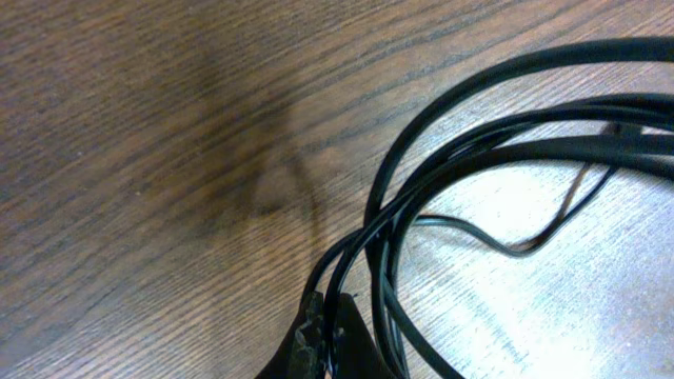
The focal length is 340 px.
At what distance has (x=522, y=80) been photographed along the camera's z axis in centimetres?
14.7

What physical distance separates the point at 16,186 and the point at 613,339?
273 mm

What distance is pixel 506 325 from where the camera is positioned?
0.524ft

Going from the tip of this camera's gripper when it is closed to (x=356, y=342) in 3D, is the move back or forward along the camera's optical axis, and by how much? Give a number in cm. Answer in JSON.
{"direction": "back", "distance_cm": 2.9}

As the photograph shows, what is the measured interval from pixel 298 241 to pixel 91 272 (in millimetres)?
64

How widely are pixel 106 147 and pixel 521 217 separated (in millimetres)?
164

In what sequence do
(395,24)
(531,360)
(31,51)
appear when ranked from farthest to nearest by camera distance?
(531,360), (395,24), (31,51)

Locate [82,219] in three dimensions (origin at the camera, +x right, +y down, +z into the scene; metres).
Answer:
(-0.075, 0.009, 0.099)

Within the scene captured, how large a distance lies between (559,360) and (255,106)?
19.4 cm

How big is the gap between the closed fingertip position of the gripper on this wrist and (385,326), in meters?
0.04

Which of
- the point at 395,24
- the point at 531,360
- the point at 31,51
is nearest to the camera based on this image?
the point at 31,51

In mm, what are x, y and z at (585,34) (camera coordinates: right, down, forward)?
(114, -72, 156)

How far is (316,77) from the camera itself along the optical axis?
0.386 ft

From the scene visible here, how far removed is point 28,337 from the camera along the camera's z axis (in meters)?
0.10

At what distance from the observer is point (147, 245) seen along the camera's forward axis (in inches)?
4.16

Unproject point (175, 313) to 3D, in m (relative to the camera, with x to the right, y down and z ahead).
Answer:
(-0.053, 0.040, 0.111)

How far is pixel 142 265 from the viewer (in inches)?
4.17

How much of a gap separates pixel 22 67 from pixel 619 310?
0.28m

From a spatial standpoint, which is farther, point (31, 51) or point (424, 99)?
point (424, 99)

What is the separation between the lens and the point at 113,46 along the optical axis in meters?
0.10

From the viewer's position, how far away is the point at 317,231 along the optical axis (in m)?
0.12

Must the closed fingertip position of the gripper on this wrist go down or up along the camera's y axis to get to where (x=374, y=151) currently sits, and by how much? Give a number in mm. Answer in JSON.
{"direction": "up", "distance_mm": 48}

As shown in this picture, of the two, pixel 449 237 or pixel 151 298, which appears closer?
pixel 151 298

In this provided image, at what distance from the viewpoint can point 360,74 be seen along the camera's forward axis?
12.3 centimetres

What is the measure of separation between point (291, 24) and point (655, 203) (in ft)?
0.70

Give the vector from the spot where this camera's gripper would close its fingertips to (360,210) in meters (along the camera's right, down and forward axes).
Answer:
(0.010, -0.026, 0.033)
